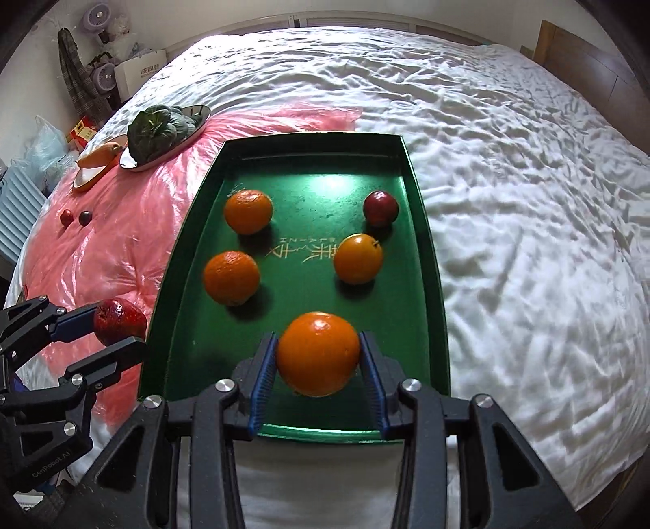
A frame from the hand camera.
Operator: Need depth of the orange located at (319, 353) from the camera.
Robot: Roughly 10.2 cm
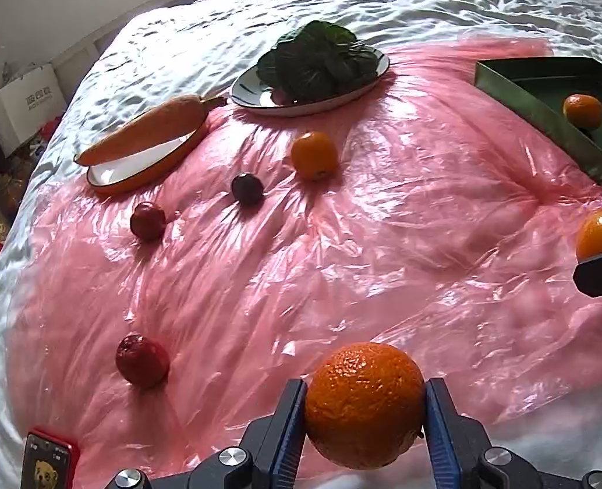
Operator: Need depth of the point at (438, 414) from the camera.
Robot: Roughly 8.6 cm
